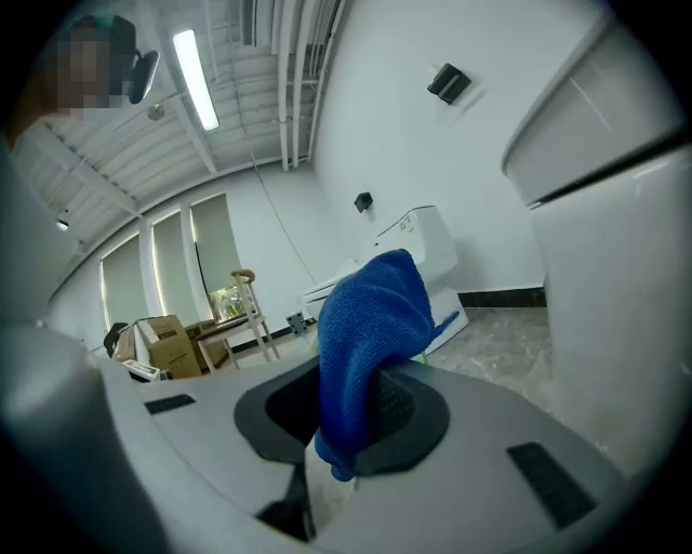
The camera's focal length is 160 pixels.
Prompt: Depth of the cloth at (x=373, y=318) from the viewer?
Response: Somewhere near 8.6 cm.

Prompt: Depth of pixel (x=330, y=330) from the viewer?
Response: Somewhere near 8.6 cm.

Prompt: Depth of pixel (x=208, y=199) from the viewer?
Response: Somewhere near 212.4 cm.

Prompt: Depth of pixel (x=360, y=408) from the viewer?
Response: Somewhere near 7.4 cm.

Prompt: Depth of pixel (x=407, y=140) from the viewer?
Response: Somewhere near 80.5 cm.

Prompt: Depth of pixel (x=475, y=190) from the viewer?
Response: Somewhere near 60.6 cm.

